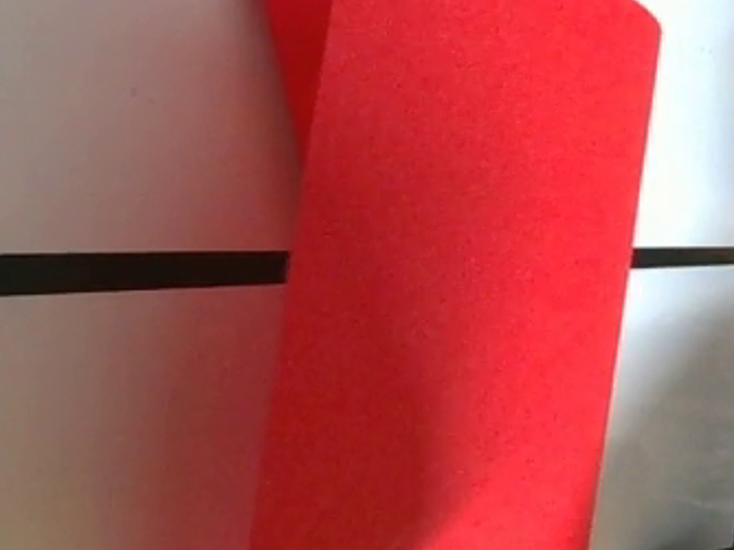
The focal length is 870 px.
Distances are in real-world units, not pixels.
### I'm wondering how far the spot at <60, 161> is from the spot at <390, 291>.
4 centimetres.

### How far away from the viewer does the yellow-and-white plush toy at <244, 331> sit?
Not in this picture.

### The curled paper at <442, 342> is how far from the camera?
10 centimetres.

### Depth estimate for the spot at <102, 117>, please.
9 centimetres.

